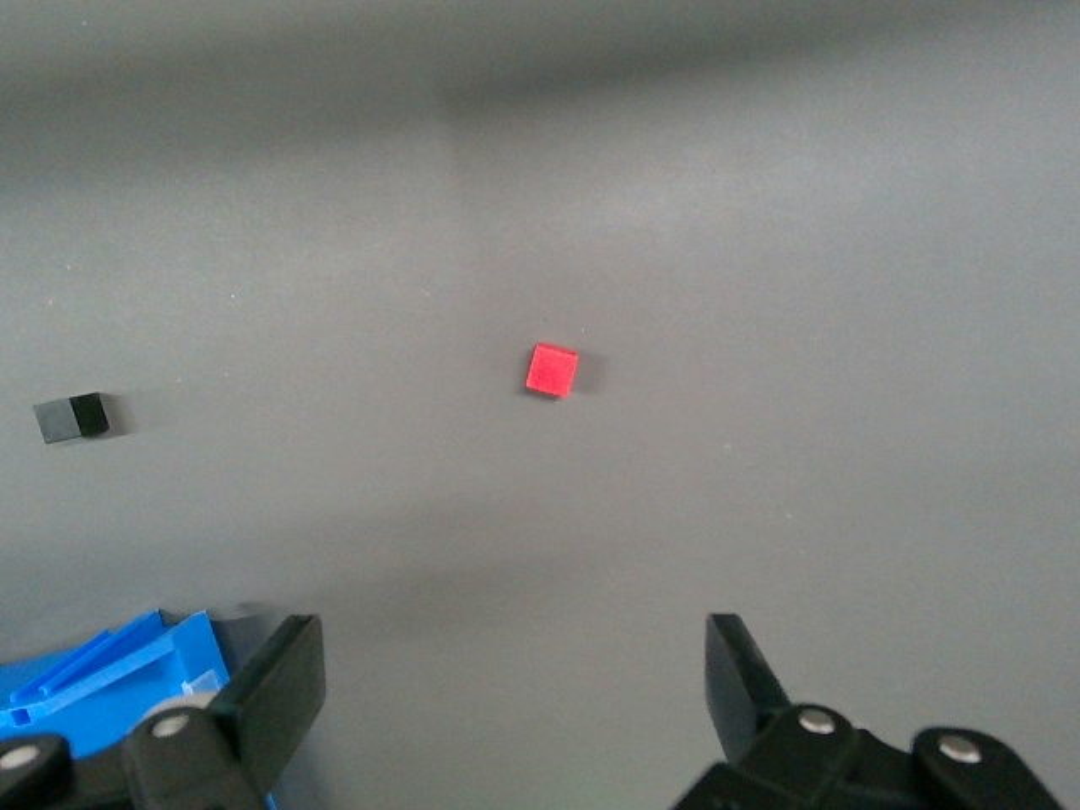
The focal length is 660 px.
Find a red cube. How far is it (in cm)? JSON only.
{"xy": [554, 370], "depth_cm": 55.2}
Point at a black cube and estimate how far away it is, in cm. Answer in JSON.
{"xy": [70, 415], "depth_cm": 58.2}
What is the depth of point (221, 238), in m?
0.564
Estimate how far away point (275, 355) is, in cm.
57.9
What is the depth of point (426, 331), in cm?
57.1
